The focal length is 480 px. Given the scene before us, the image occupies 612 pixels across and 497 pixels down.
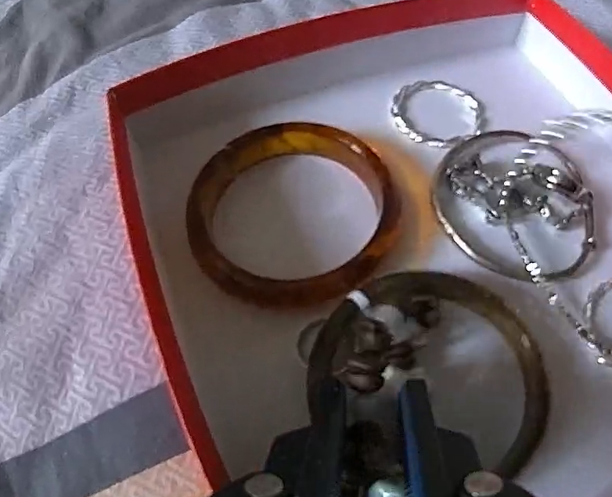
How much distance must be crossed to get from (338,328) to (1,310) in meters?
0.134

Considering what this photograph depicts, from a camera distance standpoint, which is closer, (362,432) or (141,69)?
(362,432)

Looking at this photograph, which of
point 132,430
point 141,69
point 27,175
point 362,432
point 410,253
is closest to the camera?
point 362,432

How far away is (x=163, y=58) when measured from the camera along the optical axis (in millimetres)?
229

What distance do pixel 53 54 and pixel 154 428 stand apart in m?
0.232

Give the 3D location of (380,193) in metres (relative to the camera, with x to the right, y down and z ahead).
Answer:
(0.026, -0.020, 0.170)

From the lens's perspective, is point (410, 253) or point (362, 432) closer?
point (362, 432)

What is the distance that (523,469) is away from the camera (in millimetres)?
124

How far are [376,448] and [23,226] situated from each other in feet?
0.551

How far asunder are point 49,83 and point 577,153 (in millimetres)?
275

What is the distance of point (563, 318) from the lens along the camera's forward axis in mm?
151

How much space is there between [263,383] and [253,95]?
11.7 centimetres

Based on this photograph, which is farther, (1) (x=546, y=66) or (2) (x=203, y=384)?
(1) (x=546, y=66)

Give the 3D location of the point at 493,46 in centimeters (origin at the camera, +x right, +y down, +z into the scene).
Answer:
(9.3, -10.5, 21.8)

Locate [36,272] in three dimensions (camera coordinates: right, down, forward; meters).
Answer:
(-0.108, 0.008, 0.171)

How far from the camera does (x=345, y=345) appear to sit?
13.5 centimetres

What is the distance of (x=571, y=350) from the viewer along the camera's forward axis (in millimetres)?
145

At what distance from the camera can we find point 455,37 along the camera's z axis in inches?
8.19

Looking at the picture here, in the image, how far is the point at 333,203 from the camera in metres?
0.177

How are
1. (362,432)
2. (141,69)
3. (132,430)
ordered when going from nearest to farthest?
(362,432) < (132,430) < (141,69)

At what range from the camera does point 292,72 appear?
7.65 inches

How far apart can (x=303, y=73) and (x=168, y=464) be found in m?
0.158

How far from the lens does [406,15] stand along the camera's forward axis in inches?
7.51
